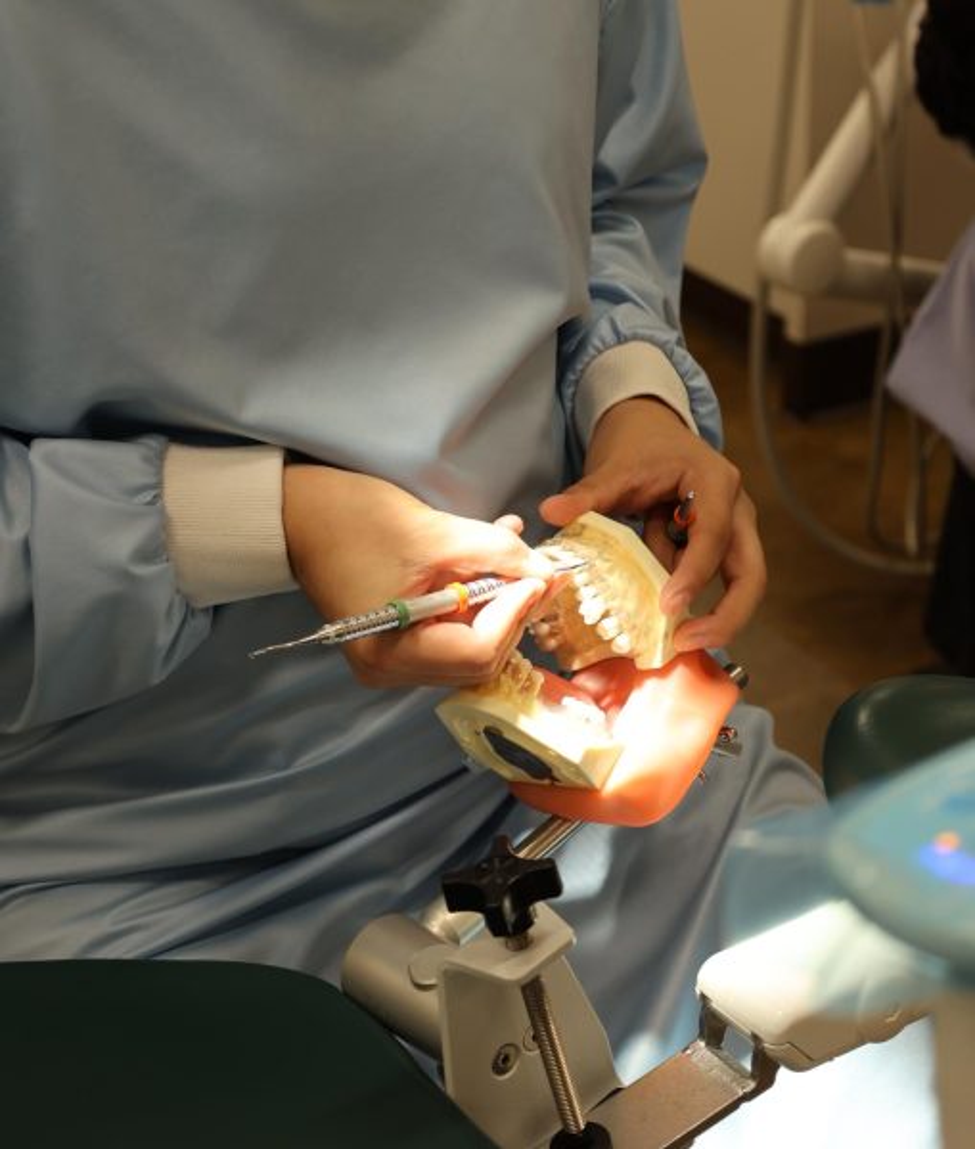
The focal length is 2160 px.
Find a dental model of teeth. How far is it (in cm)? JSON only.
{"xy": [577, 640], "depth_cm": 92.9}
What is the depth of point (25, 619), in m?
0.90
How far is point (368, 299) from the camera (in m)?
0.94
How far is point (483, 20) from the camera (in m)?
0.95
